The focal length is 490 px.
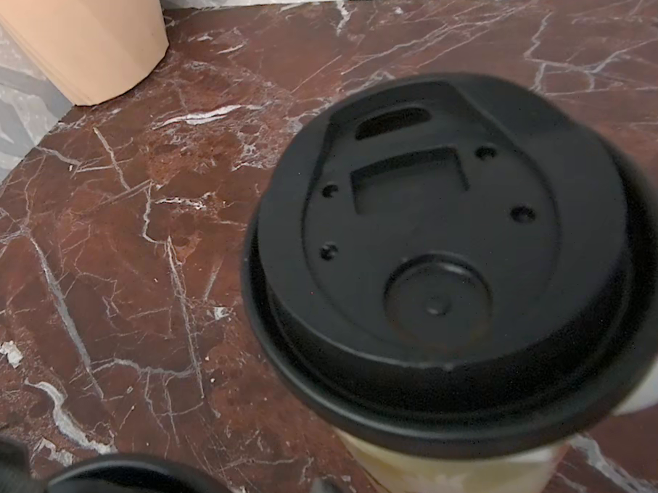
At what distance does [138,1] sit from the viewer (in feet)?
1.675

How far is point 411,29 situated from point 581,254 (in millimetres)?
423

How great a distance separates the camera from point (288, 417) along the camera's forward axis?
29.0 cm

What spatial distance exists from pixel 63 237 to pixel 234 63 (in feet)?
0.847

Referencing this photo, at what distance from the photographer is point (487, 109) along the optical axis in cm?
12.6

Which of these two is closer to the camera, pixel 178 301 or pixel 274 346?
pixel 274 346

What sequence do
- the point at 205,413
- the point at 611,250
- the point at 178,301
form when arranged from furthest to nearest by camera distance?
the point at 178,301, the point at 205,413, the point at 611,250

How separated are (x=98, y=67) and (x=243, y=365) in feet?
1.267

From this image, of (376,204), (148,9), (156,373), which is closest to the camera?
(376,204)

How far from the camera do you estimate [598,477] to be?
25.9 centimetres

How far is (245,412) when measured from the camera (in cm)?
29.5

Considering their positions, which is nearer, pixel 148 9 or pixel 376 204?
pixel 376 204

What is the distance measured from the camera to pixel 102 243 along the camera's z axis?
40.4cm

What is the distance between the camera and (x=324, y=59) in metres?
0.492

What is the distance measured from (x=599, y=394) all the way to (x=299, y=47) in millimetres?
469

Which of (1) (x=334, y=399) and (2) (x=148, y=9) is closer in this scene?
(1) (x=334, y=399)

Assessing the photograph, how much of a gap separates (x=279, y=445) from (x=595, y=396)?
206mm

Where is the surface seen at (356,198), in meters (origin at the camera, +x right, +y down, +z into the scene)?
(0.005, -0.011, 0.129)

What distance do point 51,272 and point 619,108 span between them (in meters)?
0.437

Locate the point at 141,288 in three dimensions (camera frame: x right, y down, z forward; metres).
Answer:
(-0.147, 0.032, 0.365)

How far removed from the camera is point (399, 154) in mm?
129

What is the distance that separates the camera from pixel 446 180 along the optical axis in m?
0.126

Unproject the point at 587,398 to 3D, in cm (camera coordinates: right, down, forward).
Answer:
(4.2, 2.4, 10.5)
